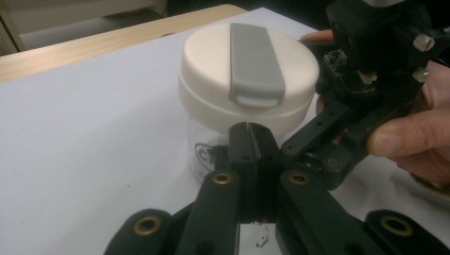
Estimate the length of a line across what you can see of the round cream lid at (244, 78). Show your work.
Physical size ≈ 7.2 cm
Edges: (179, 76), (315, 82)
Size in pixels = √((315 - 179)² + (82 - 76)²) = 136 px
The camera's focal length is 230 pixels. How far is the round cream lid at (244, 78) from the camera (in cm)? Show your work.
Distance from the camera = focal length × physical size / size in pixels = 230 × 7.2 / 136 = 12.2 cm
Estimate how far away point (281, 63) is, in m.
0.124
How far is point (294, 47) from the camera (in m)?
0.140
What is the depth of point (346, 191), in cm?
21.3
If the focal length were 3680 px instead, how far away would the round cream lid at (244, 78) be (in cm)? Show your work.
Distance from the camera = focal length × physical size / size in pixels = 3680 × 7.2 / 136 = 194.8 cm
